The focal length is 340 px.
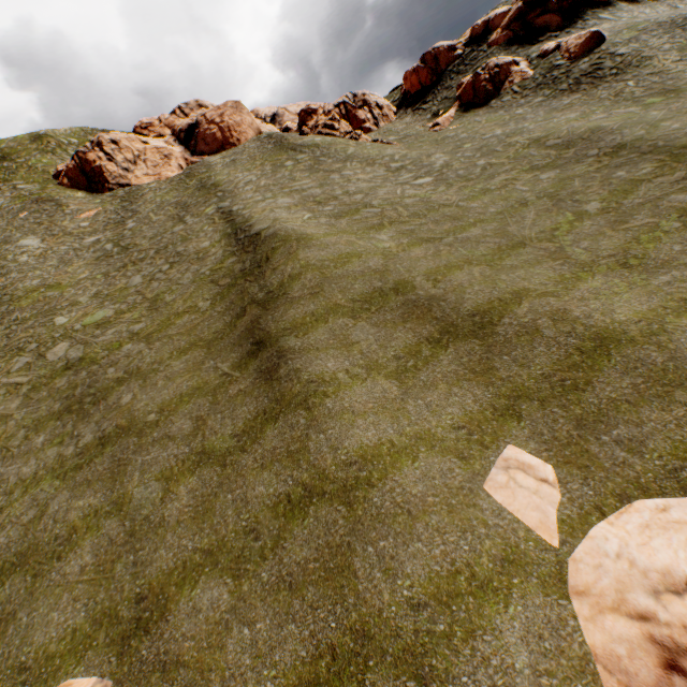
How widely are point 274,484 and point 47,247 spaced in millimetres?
32319

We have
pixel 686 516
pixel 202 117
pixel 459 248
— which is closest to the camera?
pixel 686 516

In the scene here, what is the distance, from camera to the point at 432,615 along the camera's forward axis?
20.6 feet

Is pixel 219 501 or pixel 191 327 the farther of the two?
pixel 191 327

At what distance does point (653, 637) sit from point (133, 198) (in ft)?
146

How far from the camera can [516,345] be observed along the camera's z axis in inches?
420

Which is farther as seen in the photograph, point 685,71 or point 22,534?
point 685,71

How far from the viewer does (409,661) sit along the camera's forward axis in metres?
5.91

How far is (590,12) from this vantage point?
33.5 metres

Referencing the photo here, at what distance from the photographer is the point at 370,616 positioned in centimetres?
654

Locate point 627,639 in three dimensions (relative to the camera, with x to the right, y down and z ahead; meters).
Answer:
(4.58, 4.77, 5.54)

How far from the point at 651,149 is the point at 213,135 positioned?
42482mm

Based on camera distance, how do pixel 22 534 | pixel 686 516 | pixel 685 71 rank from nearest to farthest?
pixel 686 516, pixel 22 534, pixel 685 71

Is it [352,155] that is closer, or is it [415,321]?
[415,321]

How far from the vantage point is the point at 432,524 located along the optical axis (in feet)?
24.3

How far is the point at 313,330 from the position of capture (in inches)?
521

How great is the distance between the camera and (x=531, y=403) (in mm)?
9305

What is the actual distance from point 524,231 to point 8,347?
28.3 metres

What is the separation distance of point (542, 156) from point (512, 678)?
987 inches

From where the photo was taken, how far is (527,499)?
24.8 feet

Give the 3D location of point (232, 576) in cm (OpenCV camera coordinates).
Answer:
(-257, 540, 794)

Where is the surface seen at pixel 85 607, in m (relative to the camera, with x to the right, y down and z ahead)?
(-6.55, 6.69, 8.72)

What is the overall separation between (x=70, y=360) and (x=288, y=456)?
1509cm
